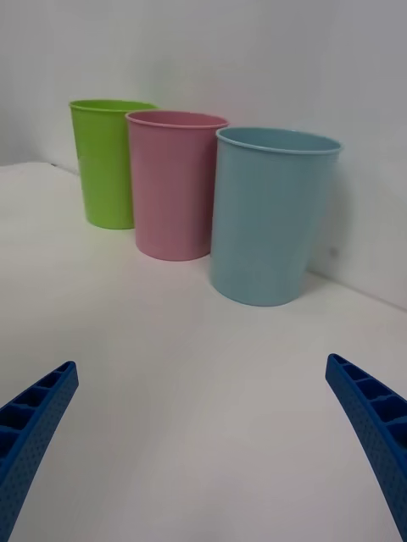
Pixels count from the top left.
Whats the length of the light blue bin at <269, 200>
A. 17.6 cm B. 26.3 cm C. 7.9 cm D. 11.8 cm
B
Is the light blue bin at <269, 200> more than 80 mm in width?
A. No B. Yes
B
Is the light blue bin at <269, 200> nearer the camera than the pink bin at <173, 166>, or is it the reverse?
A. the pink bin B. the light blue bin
B
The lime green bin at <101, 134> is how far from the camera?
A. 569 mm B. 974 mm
A
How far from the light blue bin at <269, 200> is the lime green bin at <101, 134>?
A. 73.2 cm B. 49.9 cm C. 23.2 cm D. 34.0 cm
D
